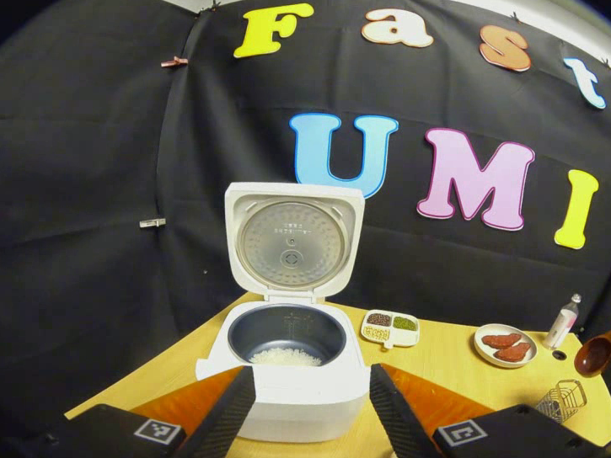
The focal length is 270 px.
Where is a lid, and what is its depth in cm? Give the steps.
Pixel: (292, 221)
Edge pixels: (227, 237), (357, 244)
Size in the image = √((357 - 227)² + (244 - 237)²) = 130 px
Actual size ≈ 24.0 cm
Depth = focal length × actual size / size in the image = 270 × 24.0 / 130 = 49.8 cm
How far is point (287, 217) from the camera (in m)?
0.46
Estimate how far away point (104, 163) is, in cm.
63.6
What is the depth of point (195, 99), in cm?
78.4
